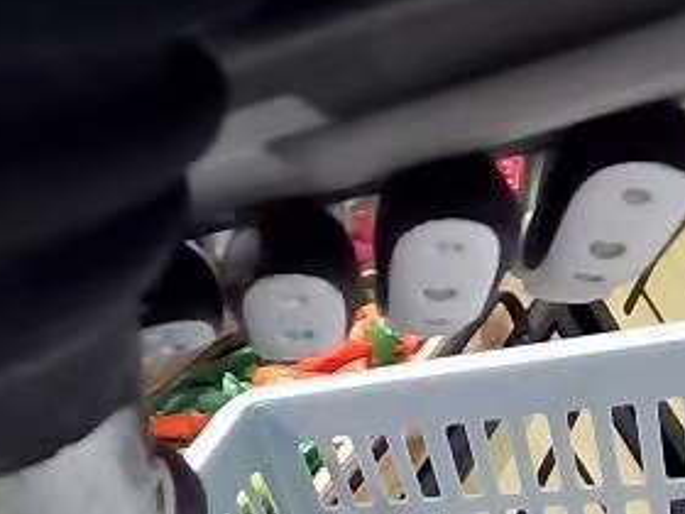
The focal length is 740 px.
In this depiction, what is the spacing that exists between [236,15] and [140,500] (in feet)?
0.203

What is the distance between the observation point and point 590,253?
9.6cm

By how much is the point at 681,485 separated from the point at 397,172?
0.795 ft

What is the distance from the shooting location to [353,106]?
7.8 cm

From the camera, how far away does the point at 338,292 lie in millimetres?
98

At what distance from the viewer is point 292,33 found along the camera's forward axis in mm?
71

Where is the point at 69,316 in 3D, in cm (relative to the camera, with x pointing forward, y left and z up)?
(6.2, 2.3, -0.5)

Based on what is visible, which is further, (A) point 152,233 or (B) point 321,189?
(B) point 321,189

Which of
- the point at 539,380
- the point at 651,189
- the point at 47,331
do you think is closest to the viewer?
the point at 47,331

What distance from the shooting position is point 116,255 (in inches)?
2.44

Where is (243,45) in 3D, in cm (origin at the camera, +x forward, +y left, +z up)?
(7.2, 0.9, 1.9)

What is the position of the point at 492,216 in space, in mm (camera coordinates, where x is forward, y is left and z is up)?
(88, -17, 4)

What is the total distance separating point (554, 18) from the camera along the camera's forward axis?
0.230 feet

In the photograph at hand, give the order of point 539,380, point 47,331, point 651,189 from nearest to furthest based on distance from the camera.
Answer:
1. point 47,331
2. point 651,189
3. point 539,380

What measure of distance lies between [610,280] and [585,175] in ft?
0.067

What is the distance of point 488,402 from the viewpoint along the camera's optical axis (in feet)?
0.914

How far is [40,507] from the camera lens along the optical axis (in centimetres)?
8.0

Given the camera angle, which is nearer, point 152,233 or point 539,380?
point 152,233

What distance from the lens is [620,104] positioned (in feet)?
0.255

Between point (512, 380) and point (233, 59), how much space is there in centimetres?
22.4

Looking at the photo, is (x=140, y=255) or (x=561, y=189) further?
(x=561, y=189)
